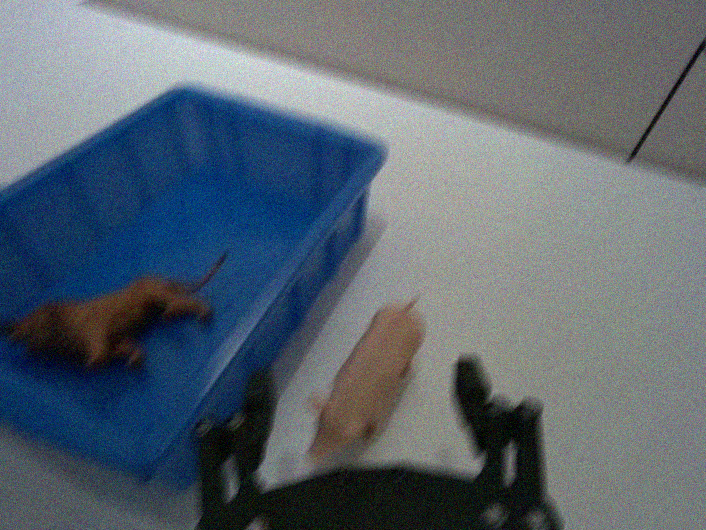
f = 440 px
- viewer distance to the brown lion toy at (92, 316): 23.6 cm
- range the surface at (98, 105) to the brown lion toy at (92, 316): 31.1 cm
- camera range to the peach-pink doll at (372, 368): 21.6 cm
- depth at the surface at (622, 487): 22.7 cm
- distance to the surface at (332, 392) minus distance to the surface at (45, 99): -23.7 cm
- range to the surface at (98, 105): 44.7 cm
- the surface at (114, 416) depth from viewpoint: 23.0 cm
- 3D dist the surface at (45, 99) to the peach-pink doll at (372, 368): 45.8 cm
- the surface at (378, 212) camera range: 36.3 cm
